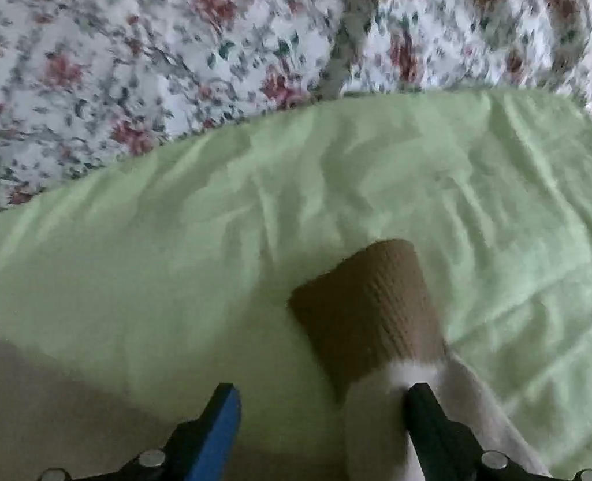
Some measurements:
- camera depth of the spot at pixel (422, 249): 178 millimetres
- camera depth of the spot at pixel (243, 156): 258 millimetres
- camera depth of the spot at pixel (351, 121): 274 millimetres
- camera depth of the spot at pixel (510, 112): 276 millimetres
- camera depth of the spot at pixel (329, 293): 149 millimetres
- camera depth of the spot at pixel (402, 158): 234 millimetres
